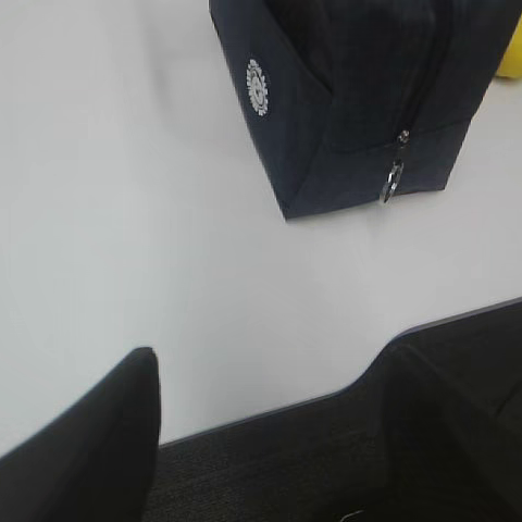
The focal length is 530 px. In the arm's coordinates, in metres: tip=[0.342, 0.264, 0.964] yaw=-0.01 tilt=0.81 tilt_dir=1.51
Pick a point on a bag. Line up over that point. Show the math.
Bag: at (349, 98)
Going straight down, the gripper lands at: (236, 482)
Error right in the picture: about 0.043 m
Error up in the picture: about 0.146 m
Picture right, in the arm's axes = (cos(yaw), sin(yaw)) = (cos(-0.01), sin(-0.01)) = (1.000, -0.010)
Picture up, in the arm's axes = (-sin(yaw), cos(yaw)) = (0.010, 1.000)
Move = error right * picture right + error up * picture up = 0.043 * (1.000, -0.010) + 0.146 * (0.010, 1.000) = (0.044, 0.146) m
Target = tip + move = (0.342, 0.264) + (0.044, 0.146) = (0.386, 0.410) m
Distance to move = sqrt(0.044^2 + 0.146^2) = 0.152 m
Already lined up (within 0.02 m)? 0.152 >= 0.02, so no
